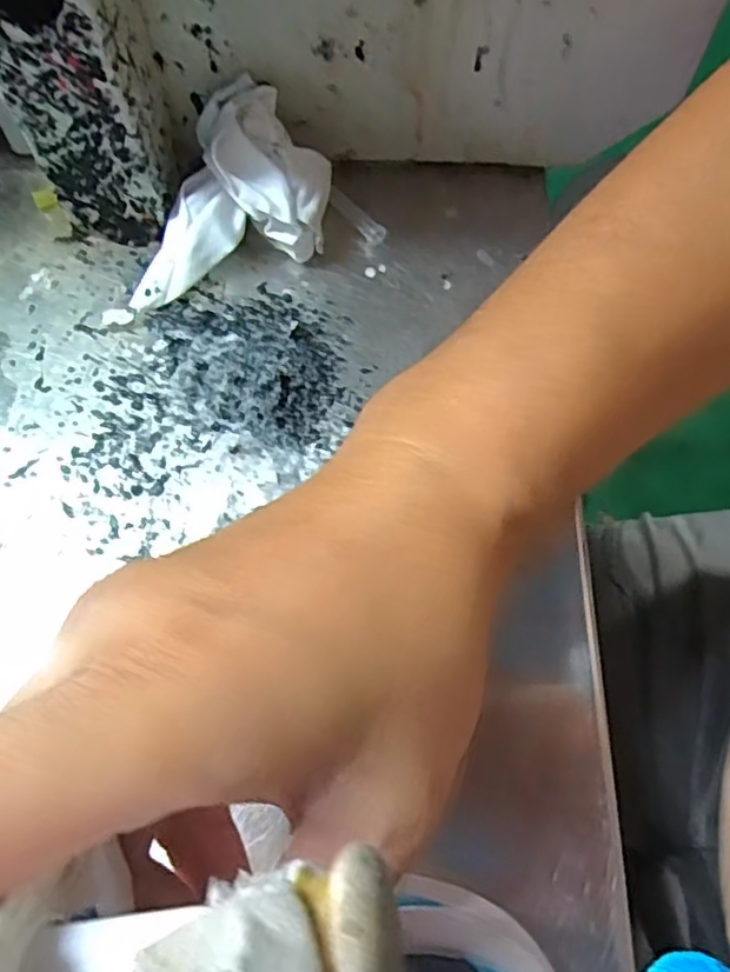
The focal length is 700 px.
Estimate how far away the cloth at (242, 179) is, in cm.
25.6
